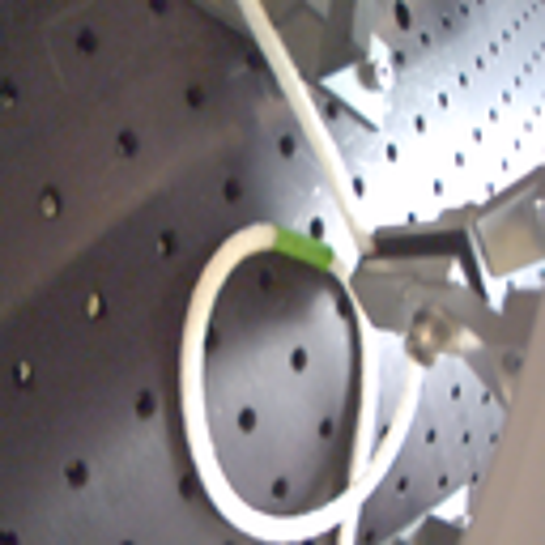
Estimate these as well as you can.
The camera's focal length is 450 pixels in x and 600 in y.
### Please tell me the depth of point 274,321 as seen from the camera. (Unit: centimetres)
14.4 centimetres, roughly.

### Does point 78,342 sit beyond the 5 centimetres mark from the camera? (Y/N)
Y

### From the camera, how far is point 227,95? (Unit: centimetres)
I'd estimate 13.3 centimetres.

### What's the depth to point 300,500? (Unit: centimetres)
I'd estimate 15.1 centimetres.

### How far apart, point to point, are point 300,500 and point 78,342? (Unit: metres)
Looks like 0.087 metres.

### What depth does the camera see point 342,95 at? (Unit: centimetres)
Its depth is about 15.7 centimetres.

